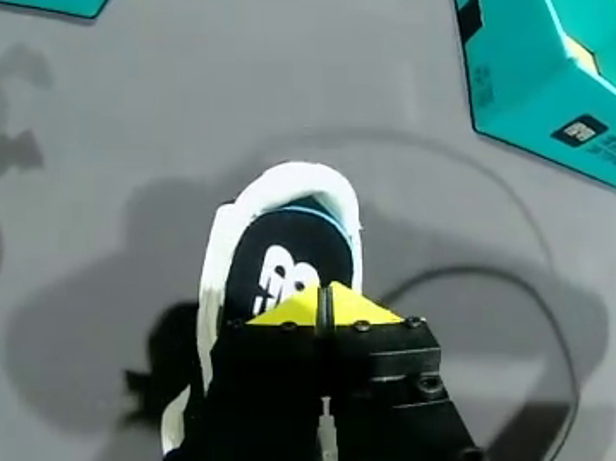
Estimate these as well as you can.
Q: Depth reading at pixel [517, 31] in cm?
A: 27.4 cm
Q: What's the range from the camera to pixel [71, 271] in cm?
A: 22.0 cm
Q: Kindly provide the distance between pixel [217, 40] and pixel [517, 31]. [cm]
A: 29.3 cm
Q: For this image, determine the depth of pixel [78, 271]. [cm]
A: 22.2 cm
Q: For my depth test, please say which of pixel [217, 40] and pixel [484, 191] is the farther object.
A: pixel [484, 191]
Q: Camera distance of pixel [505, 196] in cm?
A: 33.9 cm
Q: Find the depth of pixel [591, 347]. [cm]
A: 34.0 cm
